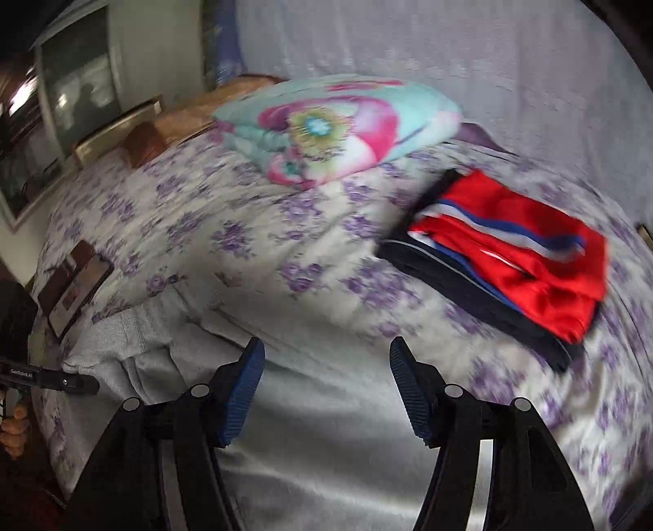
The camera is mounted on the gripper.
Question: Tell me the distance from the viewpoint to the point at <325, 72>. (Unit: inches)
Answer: It's about 22.7 inches away.

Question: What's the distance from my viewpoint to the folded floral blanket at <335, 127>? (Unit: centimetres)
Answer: That's 28.3 centimetres.

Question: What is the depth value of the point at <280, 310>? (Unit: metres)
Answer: Roughly 0.210 metres from the viewpoint.

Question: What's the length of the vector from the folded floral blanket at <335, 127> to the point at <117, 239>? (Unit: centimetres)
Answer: approx 36.1 centimetres

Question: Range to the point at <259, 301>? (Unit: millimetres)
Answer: I'd say 214 millimetres.

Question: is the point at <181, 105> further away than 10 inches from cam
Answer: Yep

